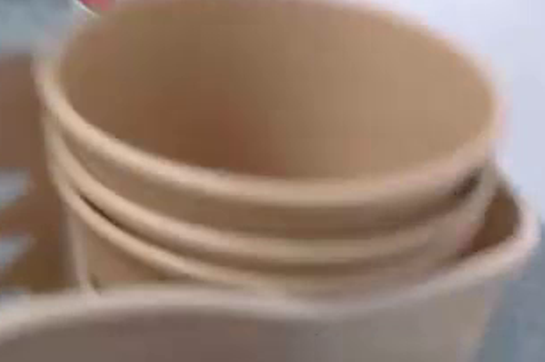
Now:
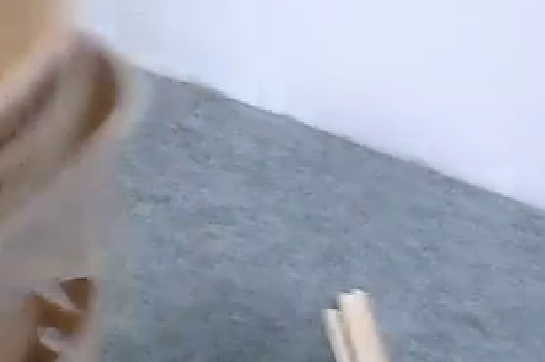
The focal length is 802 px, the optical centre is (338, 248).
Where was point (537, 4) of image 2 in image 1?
out of view
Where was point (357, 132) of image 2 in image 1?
out of view
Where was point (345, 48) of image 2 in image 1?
out of view
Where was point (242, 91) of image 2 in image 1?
out of view
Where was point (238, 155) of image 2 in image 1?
out of view
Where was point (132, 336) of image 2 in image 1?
out of view
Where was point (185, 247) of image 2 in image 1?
out of view
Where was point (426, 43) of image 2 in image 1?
out of view
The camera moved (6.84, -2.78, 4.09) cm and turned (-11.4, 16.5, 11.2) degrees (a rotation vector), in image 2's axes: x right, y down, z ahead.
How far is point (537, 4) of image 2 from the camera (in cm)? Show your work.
In image 1: out of view, so can't triangulate
Depth by eye ≈ 37.2 cm
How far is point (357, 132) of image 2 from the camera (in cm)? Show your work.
In image 1: out of view, so can't triangulate
Depth by eye ≈ 43.9 cm
